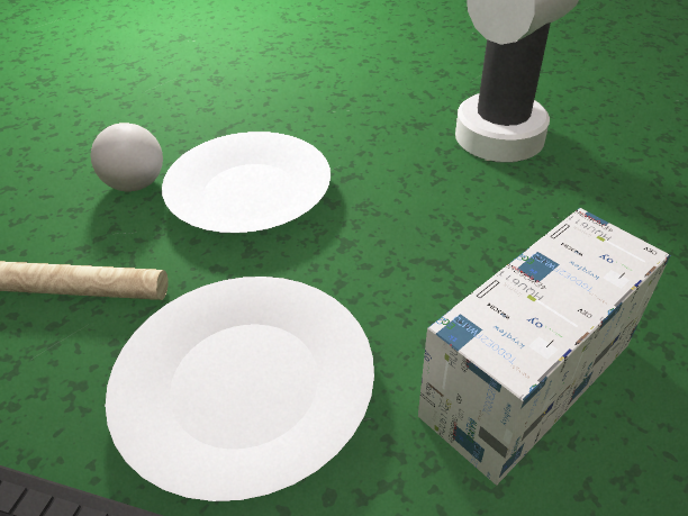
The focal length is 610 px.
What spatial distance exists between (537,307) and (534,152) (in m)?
0.316

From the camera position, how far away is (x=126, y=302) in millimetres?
508

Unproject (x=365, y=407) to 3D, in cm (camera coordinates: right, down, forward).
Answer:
(1.5, 10.1, 41.2)

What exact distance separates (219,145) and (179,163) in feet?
0.163

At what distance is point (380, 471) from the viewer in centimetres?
39.6

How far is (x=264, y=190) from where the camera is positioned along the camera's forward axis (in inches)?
23.88

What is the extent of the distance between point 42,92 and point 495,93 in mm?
557

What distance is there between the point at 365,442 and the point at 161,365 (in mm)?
160

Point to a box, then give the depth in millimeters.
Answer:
(534, 340), 348 millimeters

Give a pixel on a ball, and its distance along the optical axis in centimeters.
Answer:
[126,156], 57.0 centimeters

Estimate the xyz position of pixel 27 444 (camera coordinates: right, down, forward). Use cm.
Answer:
(-21.4, 12.6, 41.7)

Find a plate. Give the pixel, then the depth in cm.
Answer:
[240,388], 44.0 cm

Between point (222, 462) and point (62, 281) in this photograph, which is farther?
point (62, 281)

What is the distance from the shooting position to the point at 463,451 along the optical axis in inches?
15.65

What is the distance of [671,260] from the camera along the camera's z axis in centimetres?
52.8

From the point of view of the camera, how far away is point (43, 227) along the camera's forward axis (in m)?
0.580

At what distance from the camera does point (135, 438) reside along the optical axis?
40.3cm

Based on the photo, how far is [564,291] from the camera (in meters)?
0.374
